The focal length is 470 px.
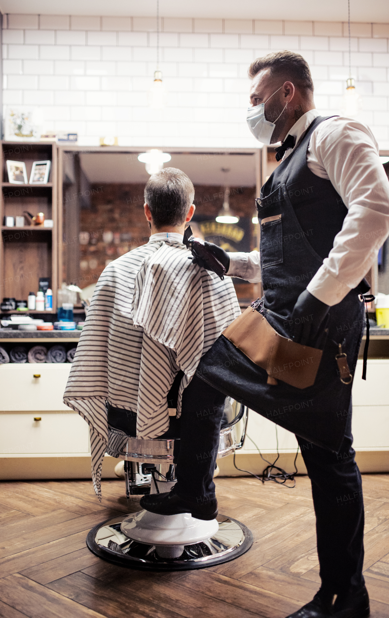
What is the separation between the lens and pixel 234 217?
305cm

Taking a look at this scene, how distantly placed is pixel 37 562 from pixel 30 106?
2.78 m

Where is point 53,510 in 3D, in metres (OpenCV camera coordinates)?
(-0.63, 0.90, 2.12)

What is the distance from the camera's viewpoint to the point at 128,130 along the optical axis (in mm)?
3221

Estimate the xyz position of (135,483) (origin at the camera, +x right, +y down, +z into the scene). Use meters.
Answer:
(-0.23, 0.68, 1.85)

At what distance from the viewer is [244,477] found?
2633 mm

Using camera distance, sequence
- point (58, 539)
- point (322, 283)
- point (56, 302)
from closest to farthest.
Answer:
point (322, 283)
point (58, 539)
point (56, 302)

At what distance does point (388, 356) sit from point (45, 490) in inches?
84.3

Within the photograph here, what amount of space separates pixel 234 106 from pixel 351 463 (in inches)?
108

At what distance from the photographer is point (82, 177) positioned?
3.00 meters

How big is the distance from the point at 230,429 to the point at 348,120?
1.02 m

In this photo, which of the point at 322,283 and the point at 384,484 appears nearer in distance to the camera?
the point at 322,283

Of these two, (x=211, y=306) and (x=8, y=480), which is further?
(x=8, y=480)

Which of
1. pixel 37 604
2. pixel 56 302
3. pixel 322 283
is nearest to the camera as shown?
pixel 322 283

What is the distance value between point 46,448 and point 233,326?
5.45 feet

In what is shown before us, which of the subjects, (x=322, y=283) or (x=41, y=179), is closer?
(x=322, y=283)

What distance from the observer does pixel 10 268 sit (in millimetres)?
3084

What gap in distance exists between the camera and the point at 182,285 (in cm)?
147

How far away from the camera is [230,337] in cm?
128

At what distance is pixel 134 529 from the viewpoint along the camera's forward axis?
174cm

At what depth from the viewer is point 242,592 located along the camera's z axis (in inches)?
55.8

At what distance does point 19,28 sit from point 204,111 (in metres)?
1.36

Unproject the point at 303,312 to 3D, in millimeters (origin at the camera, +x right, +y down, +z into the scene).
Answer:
(248, 7, 1079)
